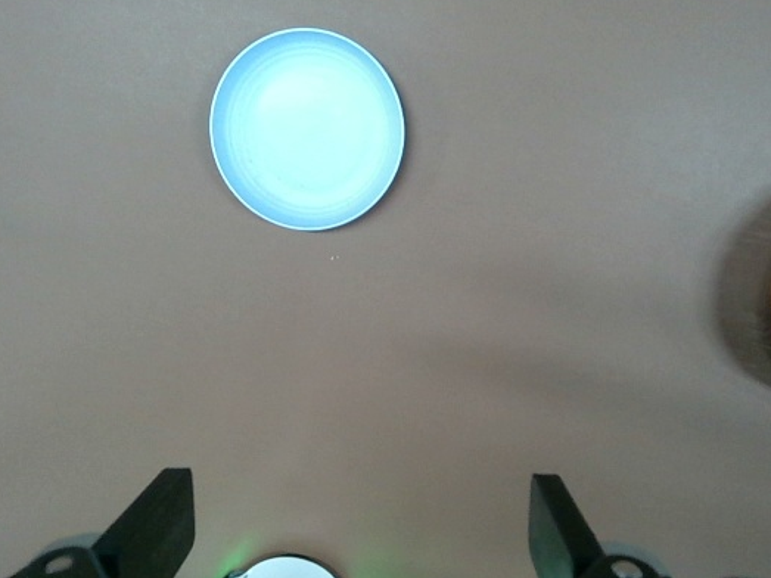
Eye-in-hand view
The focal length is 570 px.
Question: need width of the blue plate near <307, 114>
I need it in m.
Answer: About 0.200 meters

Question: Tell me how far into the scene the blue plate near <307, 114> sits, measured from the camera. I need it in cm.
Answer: About 59.7 centimeters

